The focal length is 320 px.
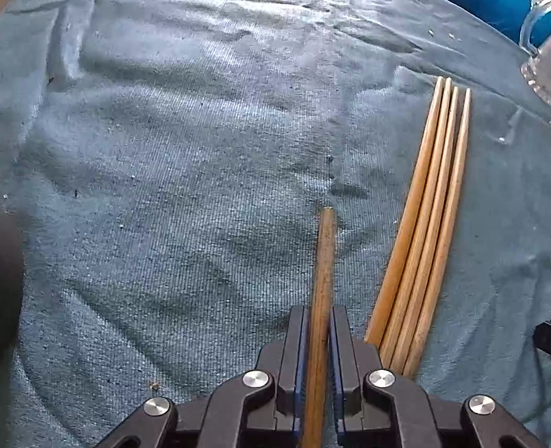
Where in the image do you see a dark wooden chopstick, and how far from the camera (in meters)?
(319, 301), 0.130 meters

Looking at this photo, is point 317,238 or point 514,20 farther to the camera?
point 514,20

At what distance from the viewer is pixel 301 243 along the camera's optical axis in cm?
14.2

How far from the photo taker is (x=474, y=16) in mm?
336

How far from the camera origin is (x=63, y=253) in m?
0.115

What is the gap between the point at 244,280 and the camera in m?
0.130

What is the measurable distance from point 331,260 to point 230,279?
0.045m

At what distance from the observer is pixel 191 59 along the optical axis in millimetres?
170

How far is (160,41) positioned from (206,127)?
0.082 m

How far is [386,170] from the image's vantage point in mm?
170

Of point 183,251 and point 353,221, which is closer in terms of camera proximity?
point 183,251

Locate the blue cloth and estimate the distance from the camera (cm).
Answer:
(164,143), 14.6 cm

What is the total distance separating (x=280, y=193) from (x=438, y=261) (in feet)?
0.284

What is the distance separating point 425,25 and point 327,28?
0.140 m

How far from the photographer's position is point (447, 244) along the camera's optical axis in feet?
0.504

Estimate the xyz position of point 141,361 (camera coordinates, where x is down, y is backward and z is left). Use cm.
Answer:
(5.1, -10.8, 5.3)

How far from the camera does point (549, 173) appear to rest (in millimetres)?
223

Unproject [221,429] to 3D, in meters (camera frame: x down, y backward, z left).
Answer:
(0.044, -0.060, 0.013)

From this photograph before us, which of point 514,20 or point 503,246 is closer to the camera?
point 503,246
